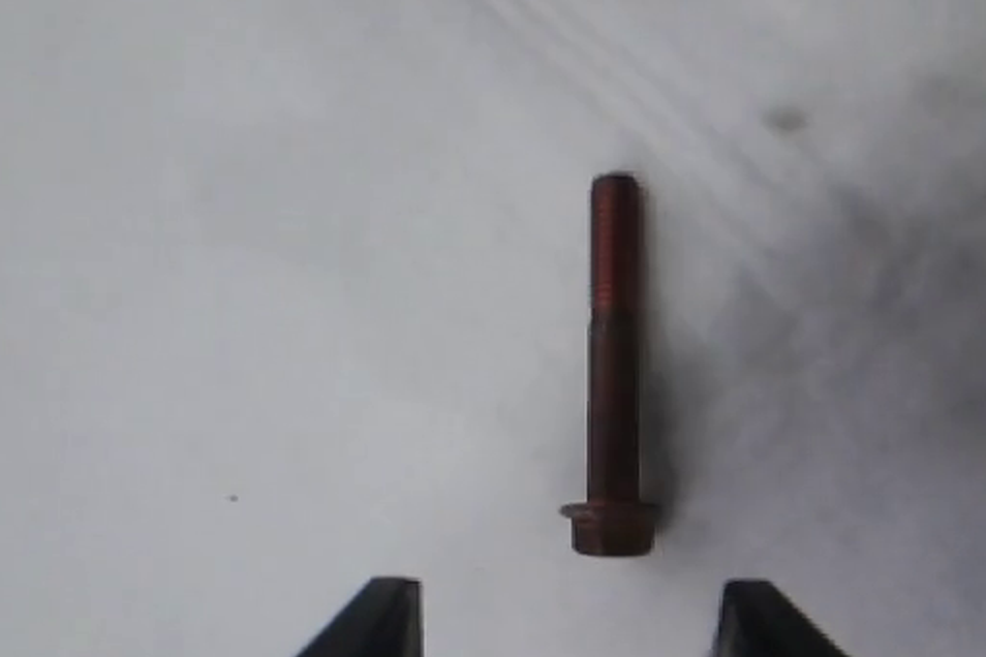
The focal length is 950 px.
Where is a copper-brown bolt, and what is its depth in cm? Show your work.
Pixel: (615, 524)
Endpoints: (609, 175), (609, 555)
Span in pixels = 555 − 175 = 380 px
True span ≈ 7.3 cm
Depth = focal length × true span ÷ span in pixels = 950 × 7.3 ÷ 380 = 18.2 cm
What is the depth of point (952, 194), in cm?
16.7
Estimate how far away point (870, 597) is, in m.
0.172
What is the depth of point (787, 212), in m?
0.178
